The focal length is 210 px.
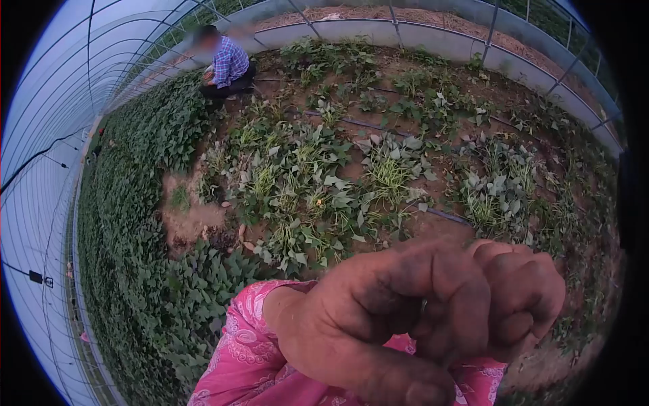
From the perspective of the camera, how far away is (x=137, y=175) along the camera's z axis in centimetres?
198.8

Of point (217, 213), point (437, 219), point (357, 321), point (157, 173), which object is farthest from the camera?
point (157, 173)

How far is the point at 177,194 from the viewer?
1.79 metres

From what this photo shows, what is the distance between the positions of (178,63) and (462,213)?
4099 millimetres

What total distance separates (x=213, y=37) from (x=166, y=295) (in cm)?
269.8

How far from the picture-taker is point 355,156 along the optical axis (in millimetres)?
1292

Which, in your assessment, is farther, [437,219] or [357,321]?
[437,219]

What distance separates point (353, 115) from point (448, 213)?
0.91 m

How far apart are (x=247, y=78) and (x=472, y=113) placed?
1810 millimetres

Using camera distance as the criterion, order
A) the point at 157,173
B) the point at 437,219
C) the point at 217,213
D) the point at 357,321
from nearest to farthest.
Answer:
the point at 357,321 → the point at 437,219 → the point at 217,213 → the point at 157,173

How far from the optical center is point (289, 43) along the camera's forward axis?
160.1 centimetres

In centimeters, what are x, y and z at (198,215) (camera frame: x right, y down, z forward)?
(-109.7, 12.6, 169.8)

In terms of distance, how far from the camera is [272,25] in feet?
6.96

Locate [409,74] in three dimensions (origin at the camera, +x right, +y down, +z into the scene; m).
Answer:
(0.656, -0.909, 1.172)

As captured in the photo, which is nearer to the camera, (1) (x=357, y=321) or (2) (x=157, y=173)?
(1) (x=357, y=321)

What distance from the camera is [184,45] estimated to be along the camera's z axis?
6.162ft

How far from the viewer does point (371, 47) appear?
54.44 inches

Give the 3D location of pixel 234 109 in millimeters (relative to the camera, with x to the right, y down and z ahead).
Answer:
(-834, -932, 1829)

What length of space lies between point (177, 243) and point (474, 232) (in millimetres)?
2187

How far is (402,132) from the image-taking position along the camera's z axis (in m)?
1.23

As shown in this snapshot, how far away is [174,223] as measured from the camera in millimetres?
1692

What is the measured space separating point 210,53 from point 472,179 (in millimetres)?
2922
